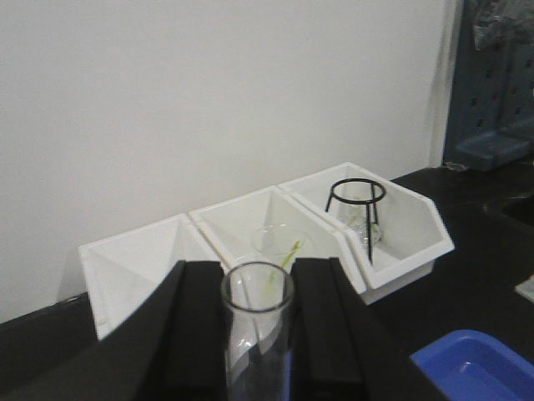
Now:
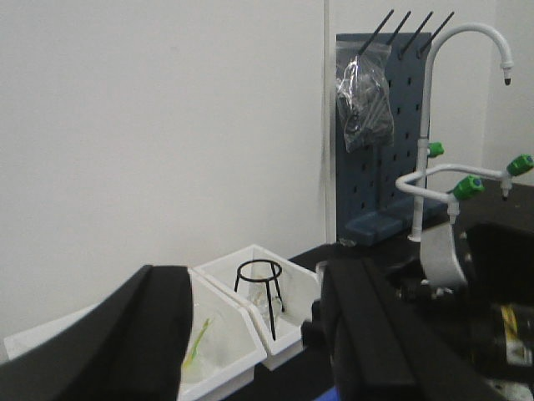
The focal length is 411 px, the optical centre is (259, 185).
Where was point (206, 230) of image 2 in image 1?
[292, 143]
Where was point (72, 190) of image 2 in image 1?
[144, 86]
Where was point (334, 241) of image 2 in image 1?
[438, 165]
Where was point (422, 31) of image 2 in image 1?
out of view
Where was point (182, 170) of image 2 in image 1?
[268, 68]
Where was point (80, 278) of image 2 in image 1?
[156, 187]
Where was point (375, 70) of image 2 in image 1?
out of view
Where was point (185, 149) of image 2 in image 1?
[273, 42]
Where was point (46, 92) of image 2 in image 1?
out of view
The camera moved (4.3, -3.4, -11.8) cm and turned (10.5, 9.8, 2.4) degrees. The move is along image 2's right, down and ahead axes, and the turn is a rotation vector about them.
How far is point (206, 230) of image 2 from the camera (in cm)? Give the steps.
Same point in image 1: (292, 143)
Lens distortion: small
Without the rotation = (292, 143) rotated by (-10.5, -9.8, -2.4) degrees = (221, 219)
Disparity in x = 221 - 206 = 15 px
Pixels from centre = 221 - 259 = -38 px
Depth = (focal length * move right - pixels from centre * move ahead) / disparity = (411 * 4.3 - (-38) * (-11.8)) / 15 = (1767.3 - 448.4) / 15 = 1318.9 / 15 = 87.9 cm
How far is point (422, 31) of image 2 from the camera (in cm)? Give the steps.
Same point in image 1: out of view, so can't triangulate
Depth by eye ≈ 119.2 cm
